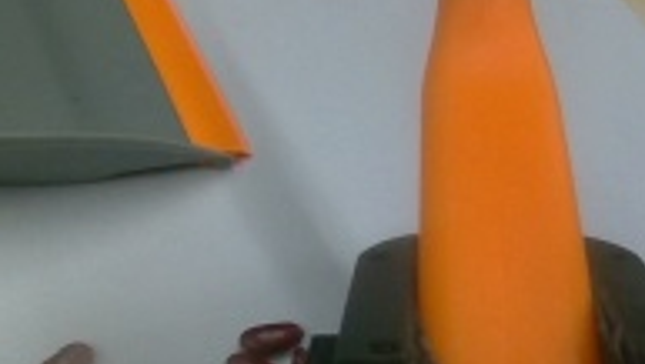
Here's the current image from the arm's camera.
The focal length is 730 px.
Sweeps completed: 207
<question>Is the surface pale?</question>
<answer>Yes, the surface is pale.</answer>
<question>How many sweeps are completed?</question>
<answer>207 sweeps are completed.</answer>
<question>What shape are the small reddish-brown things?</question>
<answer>They are rounded ovals.</answer>
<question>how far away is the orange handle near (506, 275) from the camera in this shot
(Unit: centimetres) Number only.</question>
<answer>8.0</answer>
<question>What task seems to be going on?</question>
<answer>Sweeping up small items</answer>
